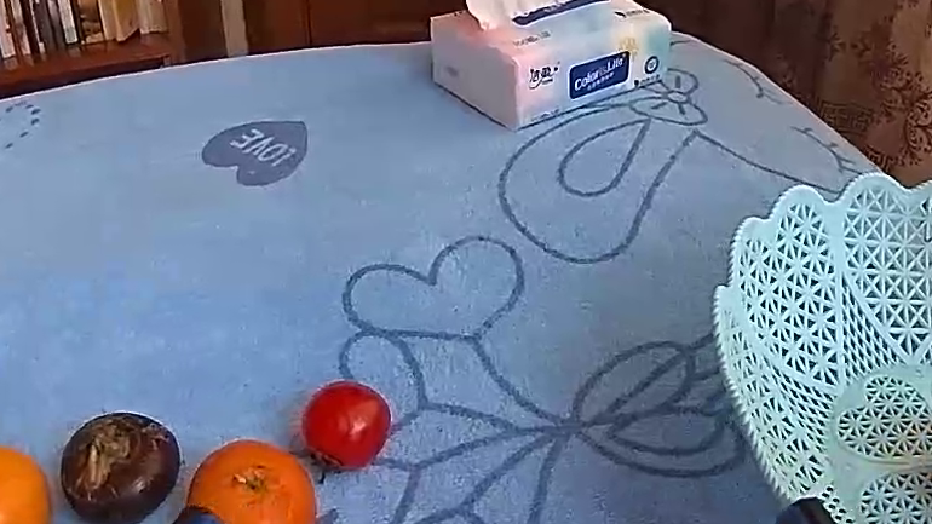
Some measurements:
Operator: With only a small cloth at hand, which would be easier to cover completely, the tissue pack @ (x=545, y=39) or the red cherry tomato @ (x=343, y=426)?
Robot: The red cherry tomato
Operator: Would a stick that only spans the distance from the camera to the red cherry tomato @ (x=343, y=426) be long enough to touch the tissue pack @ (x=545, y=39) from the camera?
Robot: No
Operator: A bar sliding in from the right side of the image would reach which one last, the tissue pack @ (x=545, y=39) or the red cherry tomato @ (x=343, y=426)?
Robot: The red cherry tomato
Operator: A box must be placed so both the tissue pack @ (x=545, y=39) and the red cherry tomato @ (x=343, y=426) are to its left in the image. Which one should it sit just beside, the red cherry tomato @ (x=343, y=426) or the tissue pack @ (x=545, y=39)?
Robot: The tissue pack
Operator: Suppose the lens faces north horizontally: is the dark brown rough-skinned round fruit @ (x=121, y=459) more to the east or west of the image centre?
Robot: West
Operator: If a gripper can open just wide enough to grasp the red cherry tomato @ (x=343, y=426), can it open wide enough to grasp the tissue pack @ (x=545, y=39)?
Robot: No
